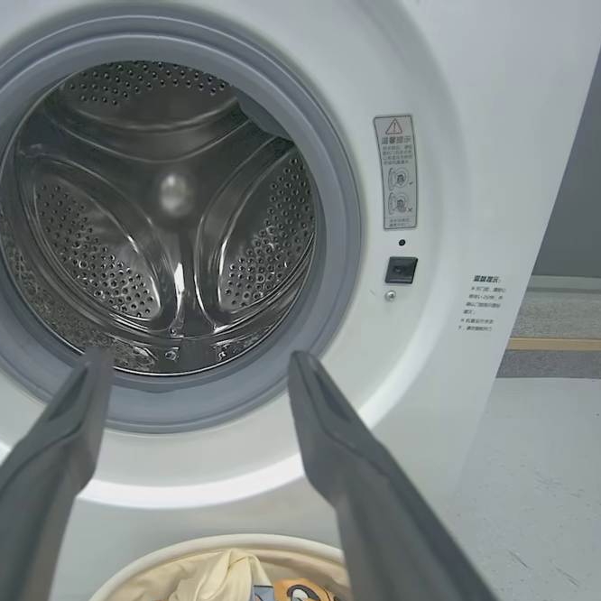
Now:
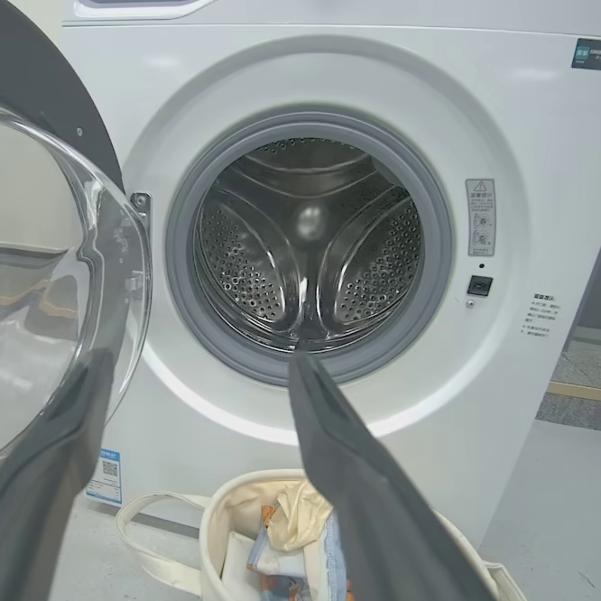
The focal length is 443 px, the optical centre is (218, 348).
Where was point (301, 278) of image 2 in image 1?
[175, 264]
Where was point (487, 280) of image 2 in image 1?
[410, 261]
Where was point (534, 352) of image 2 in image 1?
[476, 350]
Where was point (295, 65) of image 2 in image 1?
out of view
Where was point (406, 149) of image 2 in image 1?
[287, 74]
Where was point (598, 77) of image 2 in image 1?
out of view
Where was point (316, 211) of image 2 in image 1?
[180, 179]
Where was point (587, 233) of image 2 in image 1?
[537, 188]
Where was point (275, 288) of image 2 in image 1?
[145, 279]
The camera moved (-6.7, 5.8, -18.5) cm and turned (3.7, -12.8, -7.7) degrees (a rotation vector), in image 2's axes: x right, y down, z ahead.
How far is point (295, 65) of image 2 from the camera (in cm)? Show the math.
Same point in image 1: out of view, so can't triangulate
Estimated depth: about 48.7 cm
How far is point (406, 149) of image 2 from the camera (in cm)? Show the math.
Same point in image 1: (287, 74)
Lens distortion: small
Without the rotation = (287, 74) rotated by (-3.7, 12.8, 7.7) degrees = (425, 113)
Parallax in y = 113 - 149 = -36 px
Pixels from centre = 113 - 348 = -235 px
Depth = (focal length * move down - pixels from centre * move ahead) / parallax = (443 * 5.8 - (-235) * (-18.5)) / (-36) = (2569.4 - 4347.5) / (-36) = -1778.1 / (-36) = 49.4 cm
